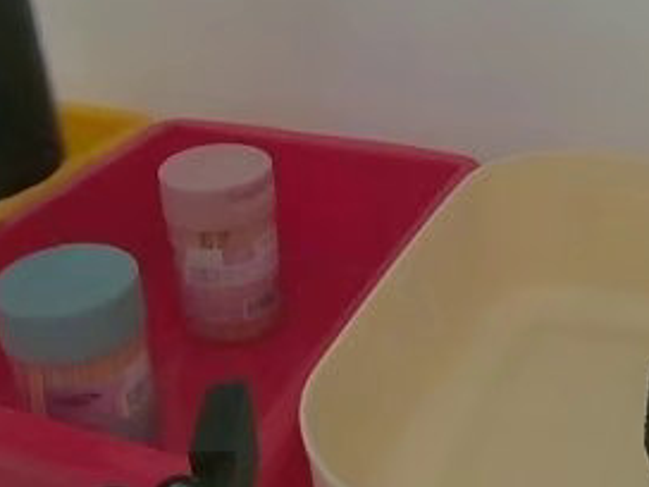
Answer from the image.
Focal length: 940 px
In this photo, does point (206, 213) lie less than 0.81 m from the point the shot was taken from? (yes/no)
yes
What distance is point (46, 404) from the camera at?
0.332 m
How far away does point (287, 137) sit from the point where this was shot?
0.482 m
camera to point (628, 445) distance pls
0.367 m
